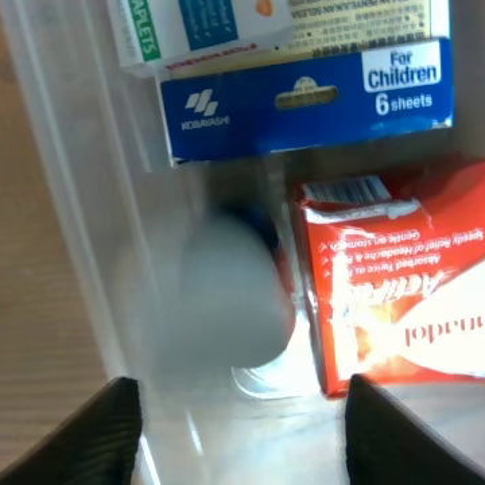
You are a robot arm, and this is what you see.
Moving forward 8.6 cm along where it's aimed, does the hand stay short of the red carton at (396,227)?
no
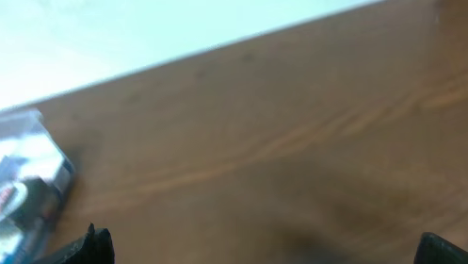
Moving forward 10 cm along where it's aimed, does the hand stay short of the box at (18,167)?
yes
